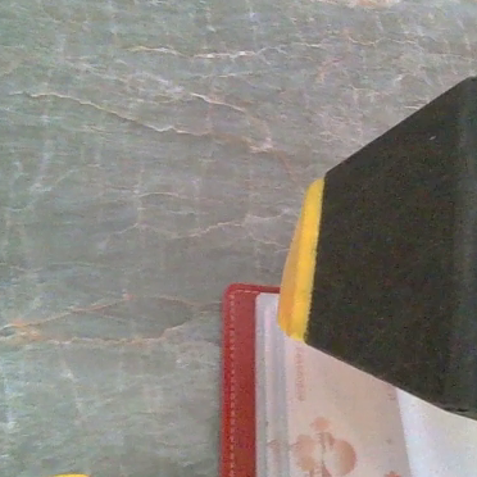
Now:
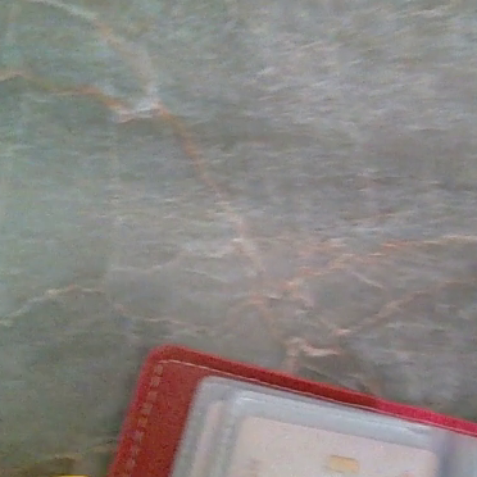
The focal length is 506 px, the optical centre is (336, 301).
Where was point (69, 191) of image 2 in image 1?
[230, 181]
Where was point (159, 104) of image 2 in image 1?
[272, 146]
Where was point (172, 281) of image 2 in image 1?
[277, 225]
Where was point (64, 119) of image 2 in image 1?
[229, 151]
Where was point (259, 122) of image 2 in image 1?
[321, 155]
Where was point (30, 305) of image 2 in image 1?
[209, 229]
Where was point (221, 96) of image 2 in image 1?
[302, 143]
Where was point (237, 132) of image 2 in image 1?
[310, 159]
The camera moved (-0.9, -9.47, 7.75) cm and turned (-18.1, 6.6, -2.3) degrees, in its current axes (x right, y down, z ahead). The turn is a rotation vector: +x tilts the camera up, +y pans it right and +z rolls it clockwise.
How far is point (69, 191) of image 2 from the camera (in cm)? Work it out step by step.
In image 1: (230, 181)
Lens distortion: small
With the camera's turn undone = (230, 181) rotated by (18.1, -6.6, 2.3) degrees = (156, -23)
Parallax in y = -23 − 191 = -214 px
Pixels from centre = -23 − 301 = -324 px
Depth = (focal length × move down − pixels from centre × move ahead) / parallax = (506 × (-9.47) − (-324) × 7.75) / (-214) = (-4791.82 − (-2511)) / (-214) = -2280.82 / (-214) = 10.7 cm
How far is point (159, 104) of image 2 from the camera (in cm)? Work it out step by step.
In image 1: (272, 146)
Lens distortion: small
With the camera's turn undone = (272, 146) rotated by (18.1, -6.6, 2.3) degrees = (206, -66)
Parallax in y = -66 − 104 = -170 px
Pixels from centre = -66 − 301 = -367 px
Depth = (focal length × move down − pixels from centre × move ahead) / parallax = (506 × (-9.47) − (-367) × 7.75) / (-170) = (-4791.82 − (-2844.25)) / (-170) = -1947.57 / (-170) = 11.5 cm
